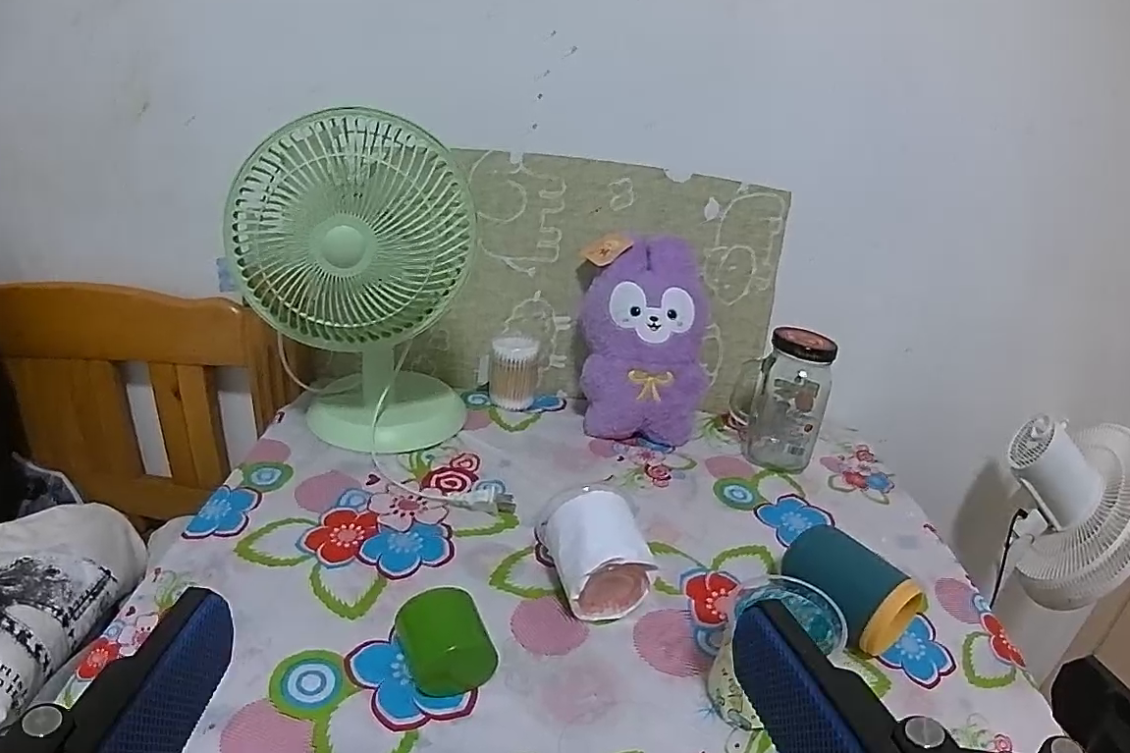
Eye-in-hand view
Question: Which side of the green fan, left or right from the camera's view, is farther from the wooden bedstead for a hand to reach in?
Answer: right

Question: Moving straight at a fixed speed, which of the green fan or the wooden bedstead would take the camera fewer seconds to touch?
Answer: the green fan

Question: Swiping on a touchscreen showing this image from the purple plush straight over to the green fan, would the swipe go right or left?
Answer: left

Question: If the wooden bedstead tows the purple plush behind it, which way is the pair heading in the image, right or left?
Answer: left

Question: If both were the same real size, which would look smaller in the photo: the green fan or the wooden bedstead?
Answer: the wooden bedstead

